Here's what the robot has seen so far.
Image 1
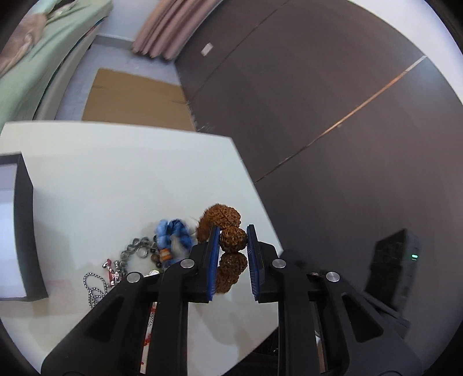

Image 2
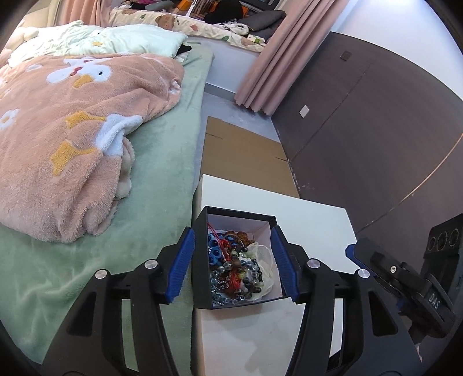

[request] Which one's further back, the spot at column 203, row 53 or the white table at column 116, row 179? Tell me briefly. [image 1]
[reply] The spot at column 203, row 53 is the more distant one.
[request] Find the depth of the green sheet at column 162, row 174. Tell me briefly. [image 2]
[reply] Depth: 277 millimetres.
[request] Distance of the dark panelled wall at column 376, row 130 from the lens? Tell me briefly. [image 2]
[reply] Approximately 674 millimetres.
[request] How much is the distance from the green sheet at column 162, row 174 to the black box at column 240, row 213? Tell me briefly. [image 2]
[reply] That's roughly 147 millimetres.
